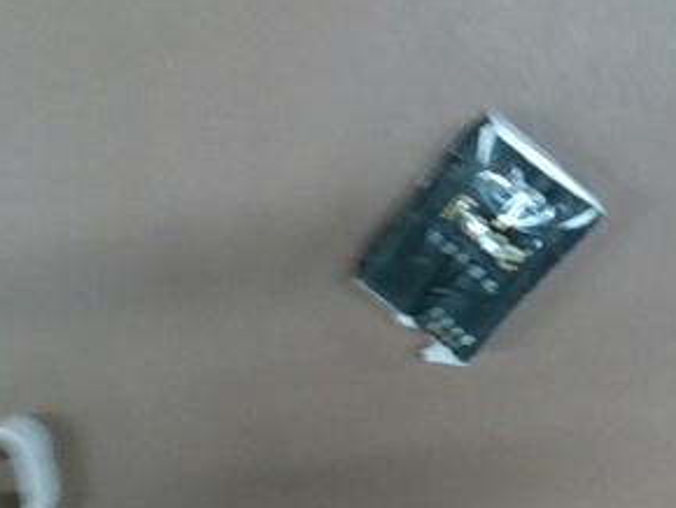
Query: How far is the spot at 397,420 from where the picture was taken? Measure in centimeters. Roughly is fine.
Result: 35 cm.
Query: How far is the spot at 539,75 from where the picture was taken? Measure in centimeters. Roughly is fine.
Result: 33 cm.
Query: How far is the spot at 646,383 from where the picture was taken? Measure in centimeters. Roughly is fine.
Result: 34 cm.
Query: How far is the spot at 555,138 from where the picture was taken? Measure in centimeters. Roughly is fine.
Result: 33 cm.
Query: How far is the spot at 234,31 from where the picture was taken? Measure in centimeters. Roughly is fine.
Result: 34 cm.
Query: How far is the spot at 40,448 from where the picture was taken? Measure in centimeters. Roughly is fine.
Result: 37 cm.
